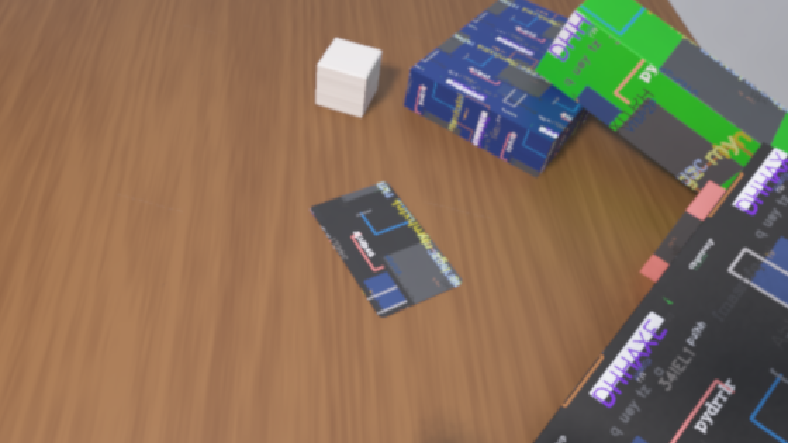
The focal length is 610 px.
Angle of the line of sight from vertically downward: 42 degrees
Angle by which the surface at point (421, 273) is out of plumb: 90 degrees
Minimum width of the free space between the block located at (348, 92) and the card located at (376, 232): 6.2 cm
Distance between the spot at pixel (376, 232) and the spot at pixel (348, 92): 10.9 cm
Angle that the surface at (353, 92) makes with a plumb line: 0 degrees
